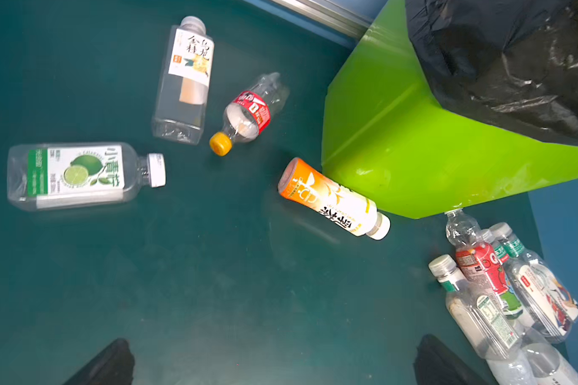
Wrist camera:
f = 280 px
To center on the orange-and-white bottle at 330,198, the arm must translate right.
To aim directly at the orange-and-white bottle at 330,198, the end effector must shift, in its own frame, down.
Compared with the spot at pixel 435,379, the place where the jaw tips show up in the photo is higher.
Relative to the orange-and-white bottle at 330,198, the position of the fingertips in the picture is lower.
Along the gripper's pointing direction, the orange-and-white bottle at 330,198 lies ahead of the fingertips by 297 mm.
